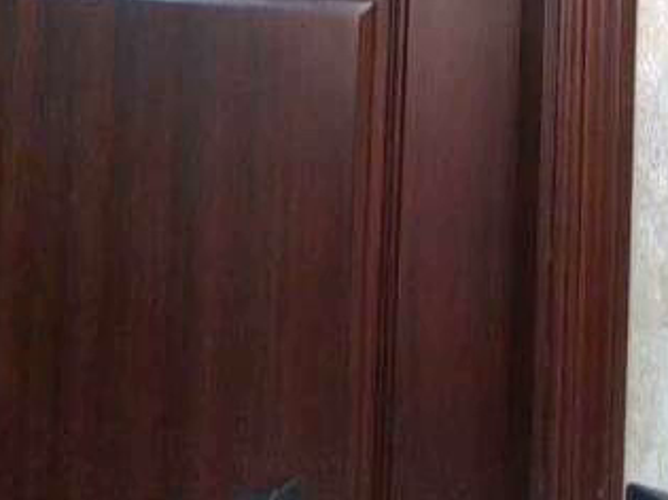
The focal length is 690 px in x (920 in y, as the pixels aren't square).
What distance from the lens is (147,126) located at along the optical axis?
71.9 cm

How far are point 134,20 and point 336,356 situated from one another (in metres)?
0.321

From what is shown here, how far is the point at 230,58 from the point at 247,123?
5.2 centimetres

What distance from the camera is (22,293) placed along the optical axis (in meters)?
0.722

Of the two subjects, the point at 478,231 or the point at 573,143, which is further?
the point at 478,231

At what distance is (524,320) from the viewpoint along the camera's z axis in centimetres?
62.6

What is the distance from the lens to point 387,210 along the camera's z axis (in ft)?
2.299

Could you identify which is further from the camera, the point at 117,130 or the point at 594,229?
the point at 117,130

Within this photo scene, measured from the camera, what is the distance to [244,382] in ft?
2.318

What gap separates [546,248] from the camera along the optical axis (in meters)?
0.583

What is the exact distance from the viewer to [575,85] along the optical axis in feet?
1.882

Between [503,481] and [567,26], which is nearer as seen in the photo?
[567,26]

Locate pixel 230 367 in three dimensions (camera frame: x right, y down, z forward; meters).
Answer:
(-0.100, 0.088, 0.708)

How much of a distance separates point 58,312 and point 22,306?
34mm

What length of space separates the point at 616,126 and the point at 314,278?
309mm

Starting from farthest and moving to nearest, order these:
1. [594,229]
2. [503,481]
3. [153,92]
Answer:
1. [153,92]
2. [503,481]
3. [594,229]

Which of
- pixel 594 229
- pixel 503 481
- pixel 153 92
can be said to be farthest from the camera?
pixel 153 92

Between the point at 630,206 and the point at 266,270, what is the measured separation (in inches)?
13.85

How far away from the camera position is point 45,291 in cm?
72.1

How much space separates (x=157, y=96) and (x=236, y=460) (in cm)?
28.2

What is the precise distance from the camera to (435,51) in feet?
2.304

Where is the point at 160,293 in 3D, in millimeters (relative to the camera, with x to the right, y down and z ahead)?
(-168, 32, 714)

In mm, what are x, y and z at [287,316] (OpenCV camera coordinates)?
(-44, 50, 705)
